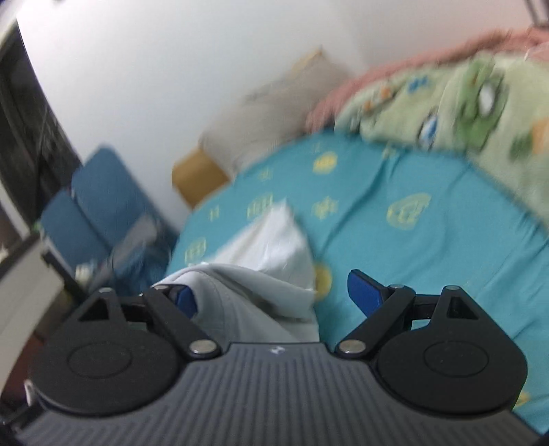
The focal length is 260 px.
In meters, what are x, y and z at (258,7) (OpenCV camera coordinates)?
(-0.097, -0.980, 0.919)

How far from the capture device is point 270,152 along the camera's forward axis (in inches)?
36.17

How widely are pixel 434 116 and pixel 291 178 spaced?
39.4 cm

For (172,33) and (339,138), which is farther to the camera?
(172,33)

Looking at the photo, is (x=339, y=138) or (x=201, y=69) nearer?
(x=339, y=138)

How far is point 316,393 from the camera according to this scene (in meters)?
0.042

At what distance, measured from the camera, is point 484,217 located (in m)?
0.256

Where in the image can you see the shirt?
(261, 271)

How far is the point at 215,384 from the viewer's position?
0.142 ft

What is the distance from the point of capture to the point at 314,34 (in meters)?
1.006

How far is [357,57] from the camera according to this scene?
3.518 ft

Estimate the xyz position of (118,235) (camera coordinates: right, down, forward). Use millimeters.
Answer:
(-887, 123, 1214)

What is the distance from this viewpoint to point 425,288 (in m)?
0.240

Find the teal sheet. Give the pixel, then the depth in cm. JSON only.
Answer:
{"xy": [412, 220], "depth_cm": 34.5}

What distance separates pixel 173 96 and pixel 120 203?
61.7 cm

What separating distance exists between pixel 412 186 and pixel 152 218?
3.736ft

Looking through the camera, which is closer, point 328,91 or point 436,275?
point 436,275

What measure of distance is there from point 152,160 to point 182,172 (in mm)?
230

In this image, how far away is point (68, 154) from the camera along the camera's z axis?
108.9 cm
